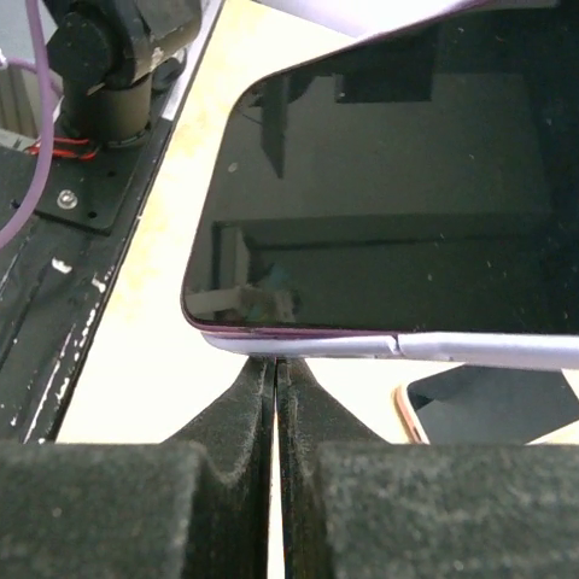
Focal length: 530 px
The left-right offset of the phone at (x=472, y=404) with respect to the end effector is 14 cm right.
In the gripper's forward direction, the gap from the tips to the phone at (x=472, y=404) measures 10 cm.
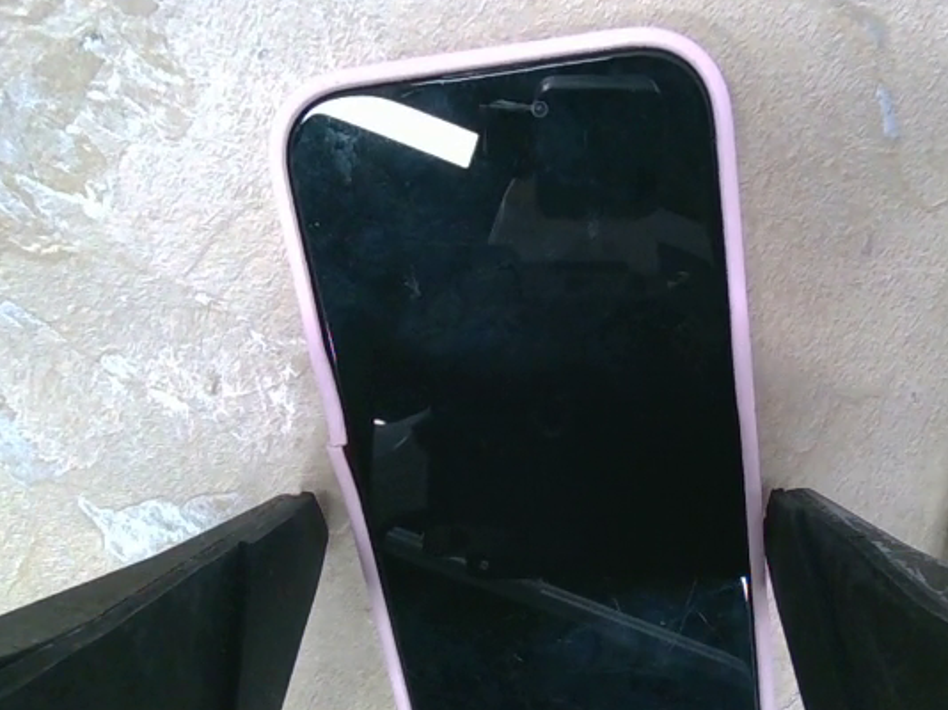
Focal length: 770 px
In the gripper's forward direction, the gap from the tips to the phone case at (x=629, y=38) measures 4 cm.
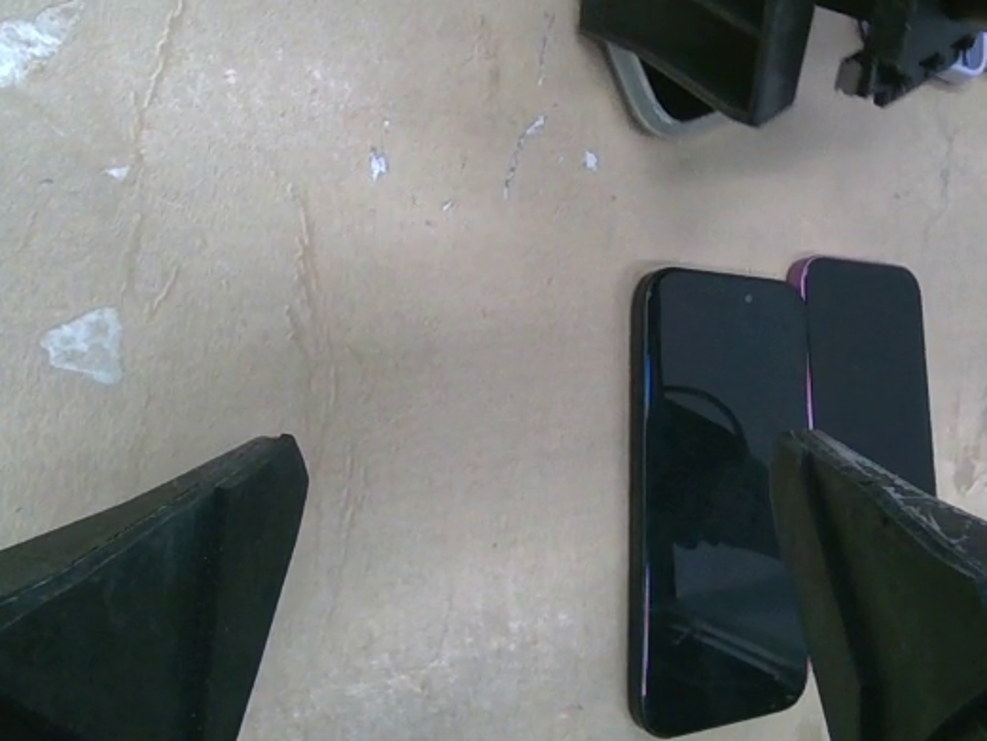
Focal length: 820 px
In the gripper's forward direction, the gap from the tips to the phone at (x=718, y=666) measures 1 cm.
